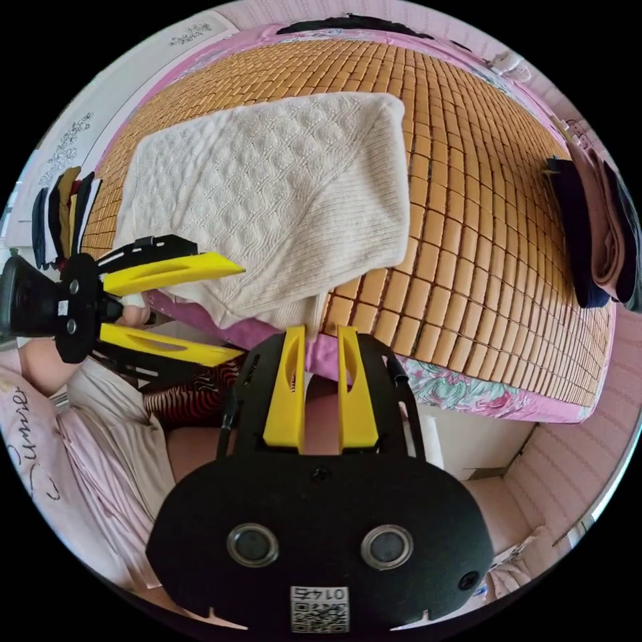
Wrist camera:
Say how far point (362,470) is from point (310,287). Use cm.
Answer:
Approximately 15.4 centimetres.
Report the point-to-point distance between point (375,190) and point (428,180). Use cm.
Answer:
Approximately 7.3 centimetres.
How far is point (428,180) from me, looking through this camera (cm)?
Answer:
Approximately 15.3 centimetres.
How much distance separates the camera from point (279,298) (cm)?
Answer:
Approximately 18.1 centimetres.
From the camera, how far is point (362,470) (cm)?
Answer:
Approximately 4.4 centimetres.
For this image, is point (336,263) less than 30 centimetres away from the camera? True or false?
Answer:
True.
